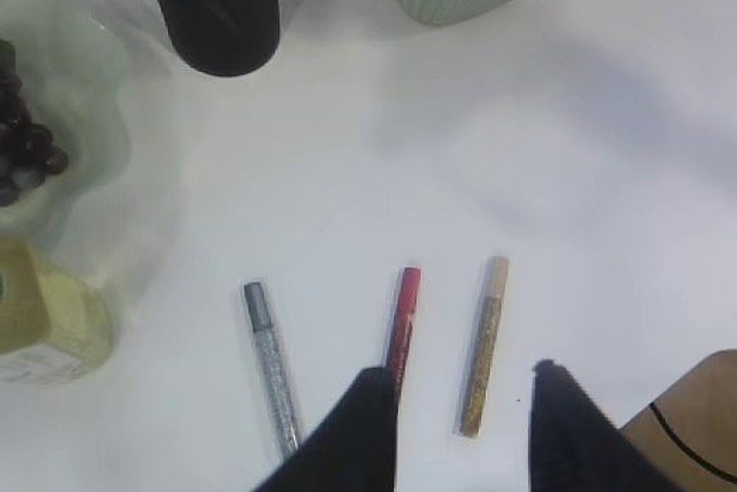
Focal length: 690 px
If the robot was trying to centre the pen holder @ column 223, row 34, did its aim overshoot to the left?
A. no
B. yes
A. no
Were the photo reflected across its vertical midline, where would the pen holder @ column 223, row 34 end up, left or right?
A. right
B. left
A. right
